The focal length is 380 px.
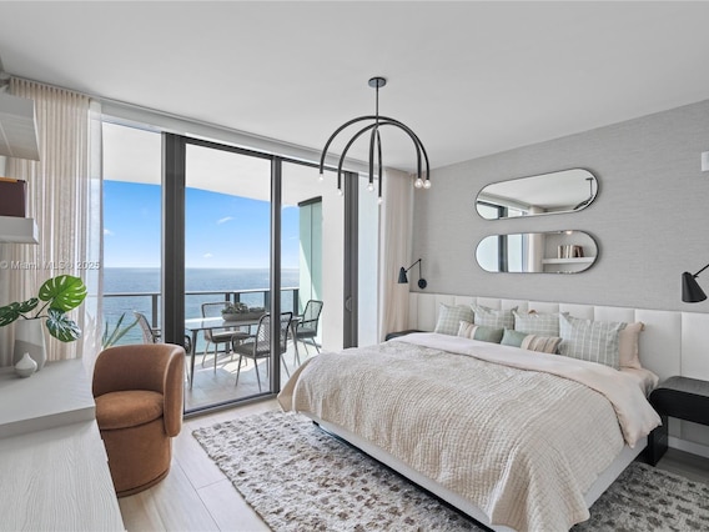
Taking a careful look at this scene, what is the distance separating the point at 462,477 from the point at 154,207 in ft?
12.8

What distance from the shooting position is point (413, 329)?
197 inches

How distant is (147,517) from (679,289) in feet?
13.2

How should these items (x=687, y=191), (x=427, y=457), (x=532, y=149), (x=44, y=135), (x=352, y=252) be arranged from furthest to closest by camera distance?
(x=352, y=252)
(x=532, y=149)
(x=687, y=191)
(x=44, y=135)
(x=427, y=457)

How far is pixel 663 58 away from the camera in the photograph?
2378 mm

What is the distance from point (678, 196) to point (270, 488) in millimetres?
3711

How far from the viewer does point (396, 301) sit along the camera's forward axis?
16.0 feet

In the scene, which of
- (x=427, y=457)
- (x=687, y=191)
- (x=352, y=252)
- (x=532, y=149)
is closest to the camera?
(x=427, y=457)

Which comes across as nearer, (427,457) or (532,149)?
(427,457)

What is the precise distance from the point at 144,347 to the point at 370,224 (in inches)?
120

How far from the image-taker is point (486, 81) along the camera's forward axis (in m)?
2.64

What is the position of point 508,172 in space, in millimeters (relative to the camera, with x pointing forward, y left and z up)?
(4153, -1654, 1004)

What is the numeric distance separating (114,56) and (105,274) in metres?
1.62

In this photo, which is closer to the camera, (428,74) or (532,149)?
(428,74)

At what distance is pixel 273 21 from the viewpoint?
1.97 m

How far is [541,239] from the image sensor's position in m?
3.91

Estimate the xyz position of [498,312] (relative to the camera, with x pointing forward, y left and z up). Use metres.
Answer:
(3.88, -1.45, -0.47)

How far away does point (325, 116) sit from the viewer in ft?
10.5

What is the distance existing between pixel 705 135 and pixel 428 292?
2917mm

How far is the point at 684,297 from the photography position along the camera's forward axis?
9.19ft

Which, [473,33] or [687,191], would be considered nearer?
[473,33]

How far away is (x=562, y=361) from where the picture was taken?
2.86m

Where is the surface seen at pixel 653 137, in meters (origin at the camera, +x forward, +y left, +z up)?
(3.21, -2.44, 1.05)
